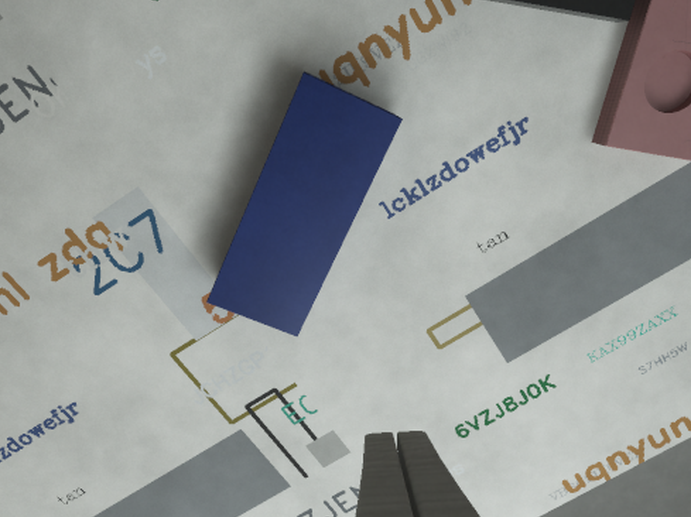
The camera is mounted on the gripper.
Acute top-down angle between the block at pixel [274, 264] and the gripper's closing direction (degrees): 64°
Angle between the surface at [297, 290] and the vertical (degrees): 90°
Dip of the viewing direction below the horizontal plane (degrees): 69°
